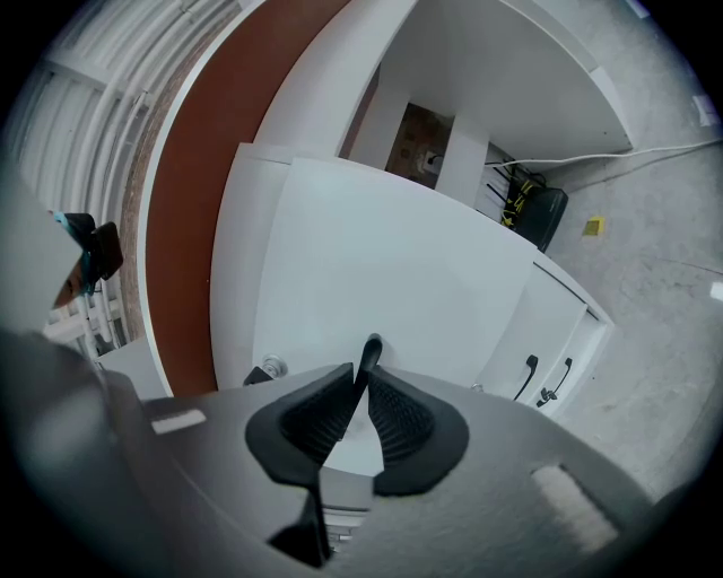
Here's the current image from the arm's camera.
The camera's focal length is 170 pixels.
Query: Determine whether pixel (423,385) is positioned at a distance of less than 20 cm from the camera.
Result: yes
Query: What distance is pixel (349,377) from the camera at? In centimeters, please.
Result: about 10.0 cm
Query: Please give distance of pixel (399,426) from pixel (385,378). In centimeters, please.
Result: about 2.8 cm
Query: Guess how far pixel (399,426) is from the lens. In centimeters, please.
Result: about 7.5 cm
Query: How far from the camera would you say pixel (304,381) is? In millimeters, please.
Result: about 81 mm
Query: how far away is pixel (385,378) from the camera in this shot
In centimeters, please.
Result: about 8.7 cm
